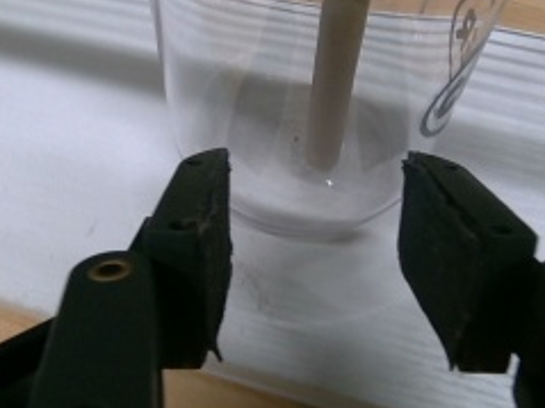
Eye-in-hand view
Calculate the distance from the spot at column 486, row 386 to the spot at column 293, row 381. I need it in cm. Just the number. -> 4.5
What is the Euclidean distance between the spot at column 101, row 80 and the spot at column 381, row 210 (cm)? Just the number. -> 10.2
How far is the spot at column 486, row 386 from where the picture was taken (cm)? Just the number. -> 11.6
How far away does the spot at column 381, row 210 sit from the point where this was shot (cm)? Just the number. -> 13.4
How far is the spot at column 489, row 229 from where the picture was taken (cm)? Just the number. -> 7.2
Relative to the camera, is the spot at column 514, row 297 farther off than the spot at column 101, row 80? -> no
